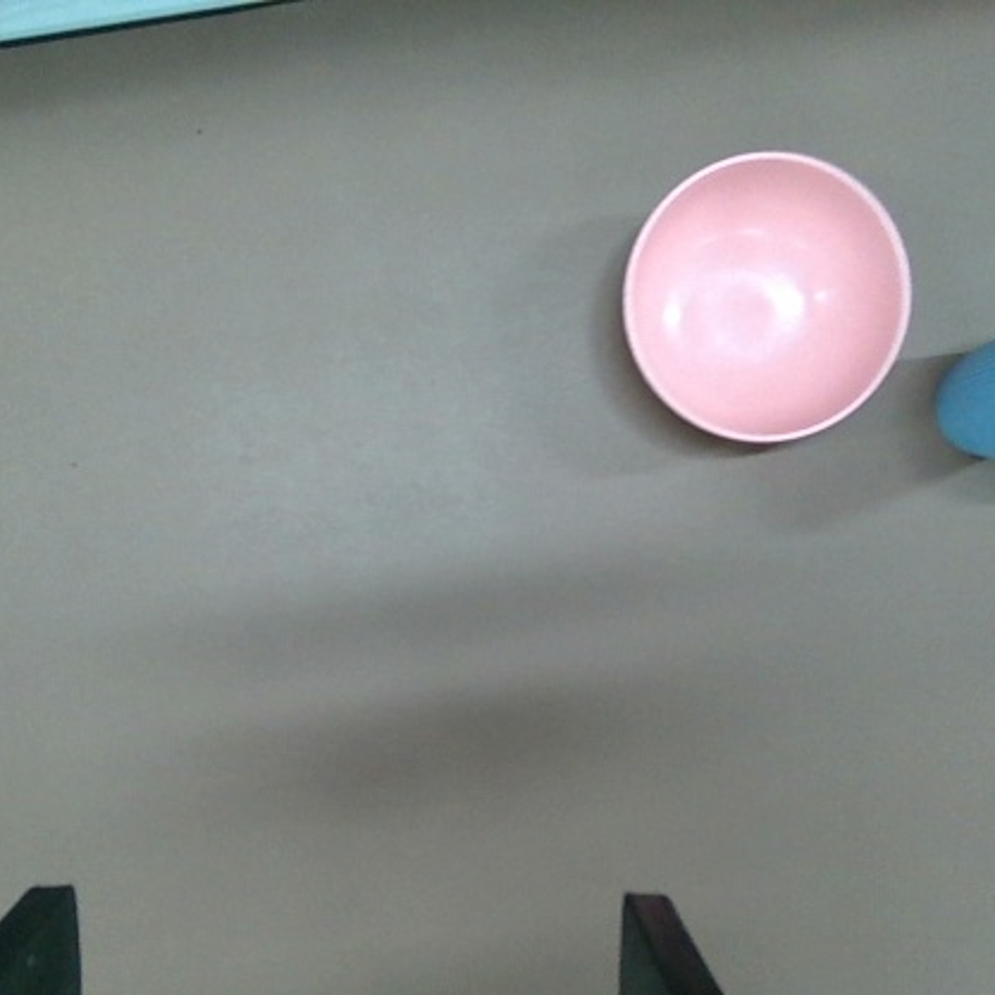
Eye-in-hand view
The gripper is lined up with the bowl seen at [771, 273] once it moves 19 centimeters right and 18 centimeters up.
